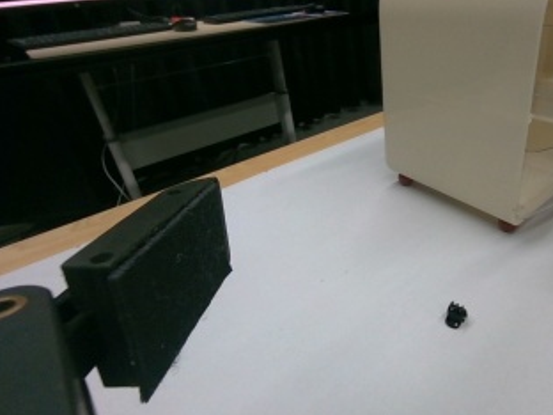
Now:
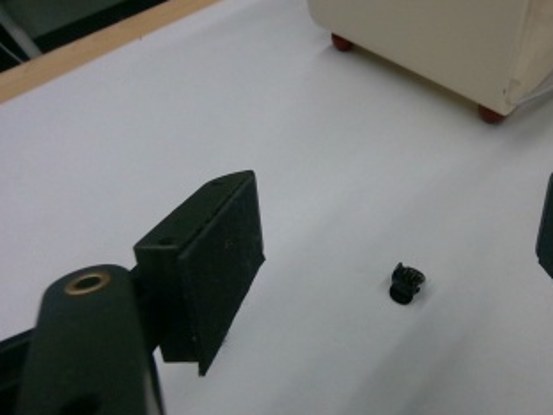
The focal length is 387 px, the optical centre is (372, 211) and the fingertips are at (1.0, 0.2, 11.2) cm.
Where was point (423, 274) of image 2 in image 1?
[466, 311]
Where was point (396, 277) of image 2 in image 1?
[450, 311]
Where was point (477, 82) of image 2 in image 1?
[496, 204]
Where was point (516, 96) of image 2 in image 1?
[523, 213]
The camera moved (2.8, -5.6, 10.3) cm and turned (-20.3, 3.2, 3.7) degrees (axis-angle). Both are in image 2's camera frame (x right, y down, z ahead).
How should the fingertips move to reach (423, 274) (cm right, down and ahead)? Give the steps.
Same point in image 1: (466, 311)
Lens distortion: small
With the camera's turn undone = (466, 311) rotated by (20.3, -3.2, -3.7) degrees = (443, 166)
Disparity in y = 166 - 274 = -108 px
Pixels from centre = 166 - 211 = -45 px
Depth = (focal length · move down - pixels from centre · move ahead) / disparity = (387 · (-5.6) - (-45) · 10.3) / (-108) = (-2167.2 - (-463.5)) / (-108) = -1703.7 / (-108) = 15.8 cm
Right of the camera = (x - centre x) · depth / focal length = (423 - 372) · 15.8 / 387 = 2.1 cm
Down from the camera = (y - centre y) · depth / focal length = (274 - 211) · 15.8 / 387 = 2.6 cm
Offset = (right, down, depth) - fingertips = (2.1, 2.6, 15.8) - (1.0, 0.2, 11.2) = (1.1, 2.4, 4.6) cm
If I closed now, would that point be between the fingertips? no
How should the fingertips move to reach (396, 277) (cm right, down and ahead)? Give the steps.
Same point in image 1: (450, 311)
Lens distortion: small
With the camera's turn undone = (450, 311) rotated by (20.3, -3.2, -3.7) degrees = (428, 167)
Disparity in y = 167 - 277 = -110 px
Pixels from centre = 167 - 211 = -44 px
Depth = (focal length · move down - pixels from centre · move ahead) / disparity = (387 · (-5.6) - (-44) · 10.3) / (-110) = (-2167.2 - (-453.2)) / (-110) = -1714 / (-110) = 15.6 cm
Right of the camera = (x - centre x) · depth / focal length = (396 - 372) · 15.6 / 387 = 1.0 cm
Down from the camera = (y - centre y) · depth / focal length = (277 - 211) · 15.6 / 387 = 2.7 cm
Offset = (right, down, depth) - fingertips = (1.0, 2.7, 15.6) - (1.0, 0.2, 11.2) = (0.0, 2.5, 4.4) cm
If I closed now, would that point be between the fingertips? no
